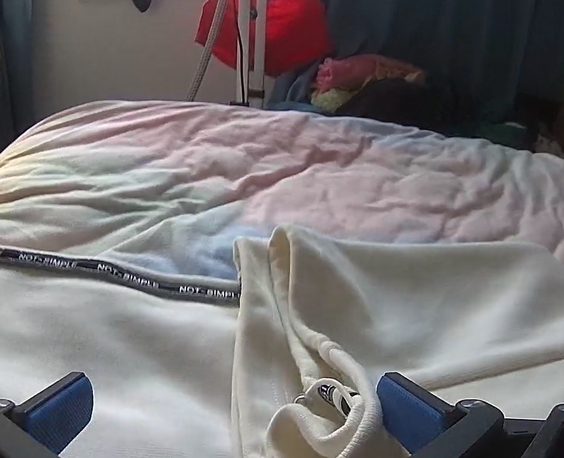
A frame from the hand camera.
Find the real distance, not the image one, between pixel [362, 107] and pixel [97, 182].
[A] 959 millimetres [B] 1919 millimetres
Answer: [A] 959 millimetres
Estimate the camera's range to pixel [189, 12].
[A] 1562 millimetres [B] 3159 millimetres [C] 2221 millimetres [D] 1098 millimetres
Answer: [A] 1562 millimetres
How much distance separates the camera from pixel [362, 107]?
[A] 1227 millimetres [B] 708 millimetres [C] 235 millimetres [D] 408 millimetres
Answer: [A] 1227 millimetres
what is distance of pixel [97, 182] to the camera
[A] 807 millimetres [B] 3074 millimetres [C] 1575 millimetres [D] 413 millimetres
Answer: [D] 413 millimetres
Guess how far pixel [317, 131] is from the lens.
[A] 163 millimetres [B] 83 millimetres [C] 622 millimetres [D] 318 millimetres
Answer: [C] 622 millimetres
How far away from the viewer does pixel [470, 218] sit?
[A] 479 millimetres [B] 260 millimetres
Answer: [A] 479 millimetres
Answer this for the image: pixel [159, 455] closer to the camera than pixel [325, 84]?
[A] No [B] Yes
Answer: [B] Yes
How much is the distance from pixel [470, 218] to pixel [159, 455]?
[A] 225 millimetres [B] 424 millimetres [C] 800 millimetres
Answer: [B] 424 millimetres
